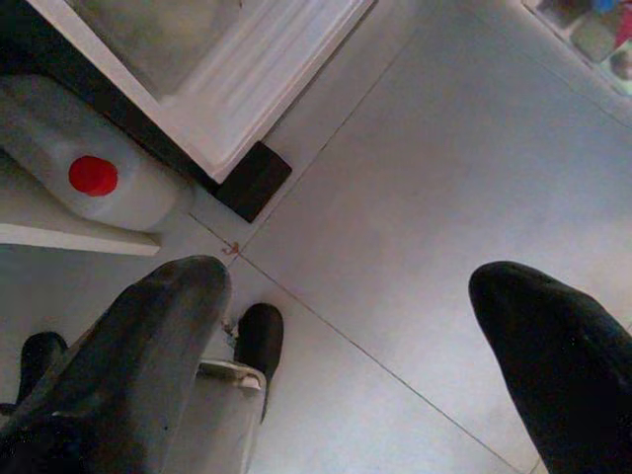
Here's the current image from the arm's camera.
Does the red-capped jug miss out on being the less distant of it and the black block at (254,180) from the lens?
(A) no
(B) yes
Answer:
(A)
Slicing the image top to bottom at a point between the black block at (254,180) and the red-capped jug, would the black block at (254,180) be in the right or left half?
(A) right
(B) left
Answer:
(A)
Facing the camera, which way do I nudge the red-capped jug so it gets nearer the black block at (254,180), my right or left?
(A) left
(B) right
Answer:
(A)
